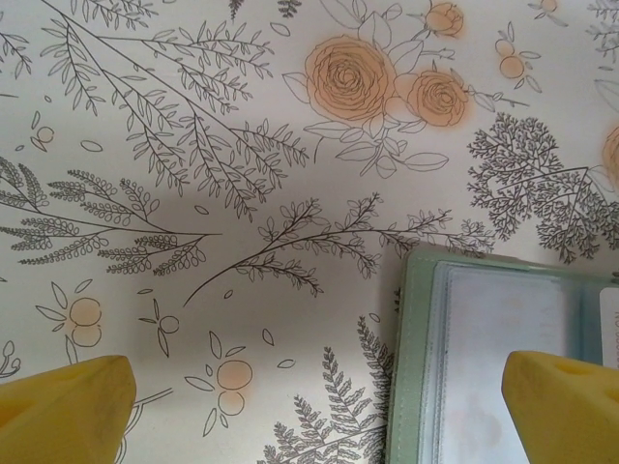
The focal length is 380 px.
> Does the dull-green card holder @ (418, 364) lie on the left-hand or right-hand side of the gripper?
Right
> In gripper-forward terms, how far away is the dull-green card holder from the tips? A rough figure will do. Don't use digits.
Four centimetres
